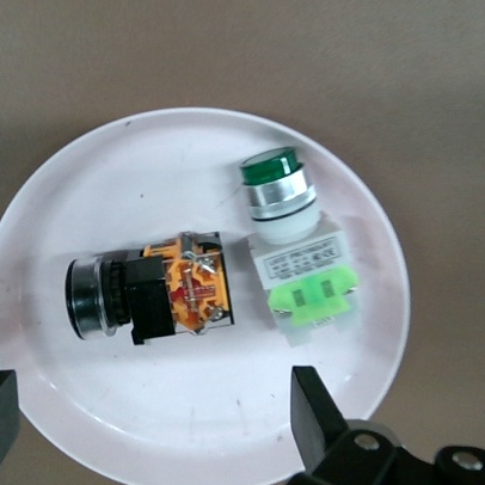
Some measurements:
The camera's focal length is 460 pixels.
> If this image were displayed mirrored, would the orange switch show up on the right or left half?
right
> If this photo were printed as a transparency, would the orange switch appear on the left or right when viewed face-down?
right
